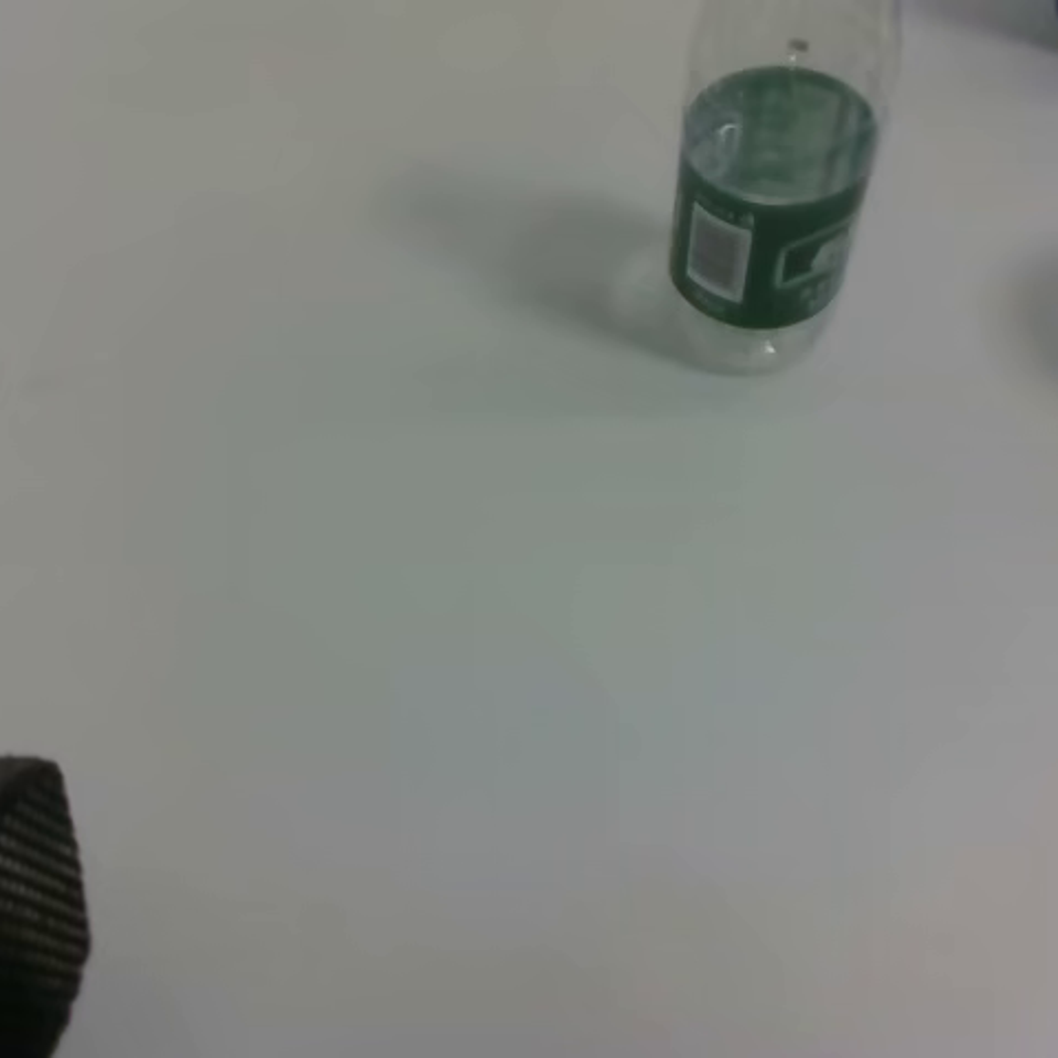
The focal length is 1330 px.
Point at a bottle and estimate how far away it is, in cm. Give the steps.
Pixel: (787, 76)
Opposite edges: (680, 172), (862, 191)
Size in the image = √((862 − 680)² + (191 − 172)²) = 183 px
Real size ≈ 5.3 cm
Depth = focal length × real size / size in the image = 1330 × 5.3 / 183 = 38.5 cm
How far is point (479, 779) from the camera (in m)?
0.352
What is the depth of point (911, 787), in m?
0.354
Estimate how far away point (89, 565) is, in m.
0.392
